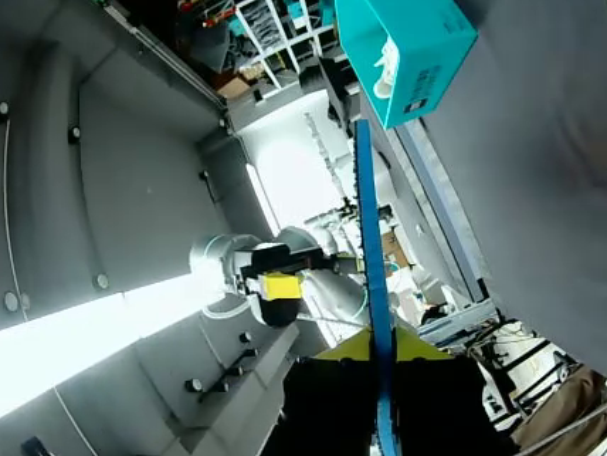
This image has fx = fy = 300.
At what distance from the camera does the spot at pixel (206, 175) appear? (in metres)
Approximately 5.073 metres.
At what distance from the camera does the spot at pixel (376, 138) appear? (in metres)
Approximately 1.806 metres.
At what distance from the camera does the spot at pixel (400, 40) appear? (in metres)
Approximately 0.348 metres.
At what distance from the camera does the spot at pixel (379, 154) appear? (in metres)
Approximately 1.953 metres.
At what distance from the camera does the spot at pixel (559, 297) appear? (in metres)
Approximately 0.401 metres.
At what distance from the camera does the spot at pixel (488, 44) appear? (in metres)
Approximately 0.314 metres.
